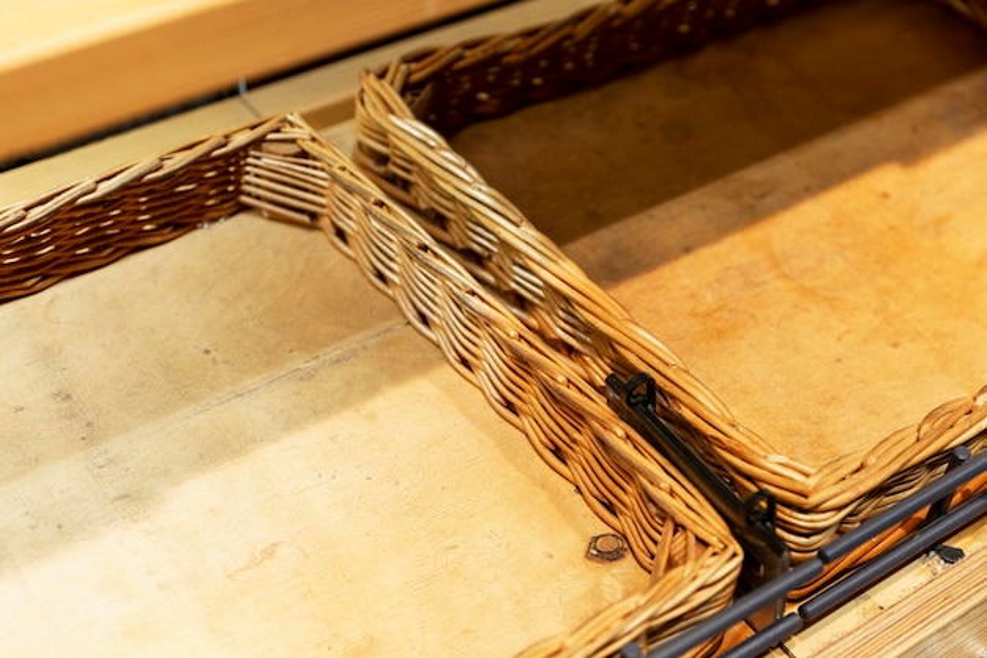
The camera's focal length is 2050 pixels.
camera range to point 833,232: 1.47 m
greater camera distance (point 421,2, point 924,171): point 924,171
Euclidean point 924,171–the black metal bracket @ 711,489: 0.47 m
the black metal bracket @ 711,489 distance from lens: 1.17 m
